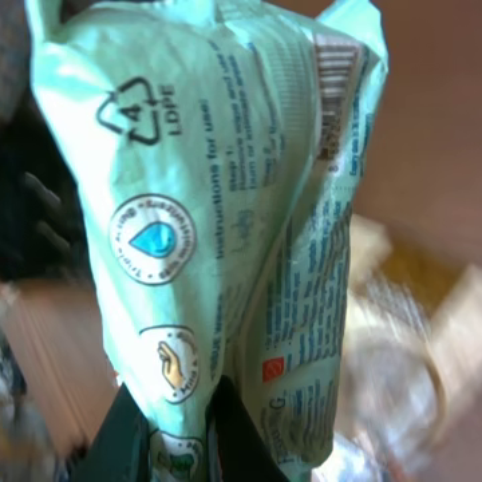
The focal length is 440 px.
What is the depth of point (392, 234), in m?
0.387
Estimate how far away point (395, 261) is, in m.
0.357
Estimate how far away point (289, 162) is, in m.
0.080
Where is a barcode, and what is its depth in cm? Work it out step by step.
Location: (336, 48)
Edges: (338, 38), (338, 154)
Size in pixels = 154 - 38 = 116 px
Real size ≈ 2.2 cm
Depth = focal length * real size / size in pixels = 440 * 2.2 / 116 = 8.3 cm
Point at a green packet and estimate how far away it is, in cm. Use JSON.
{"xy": [209, 98], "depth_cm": 6.7}
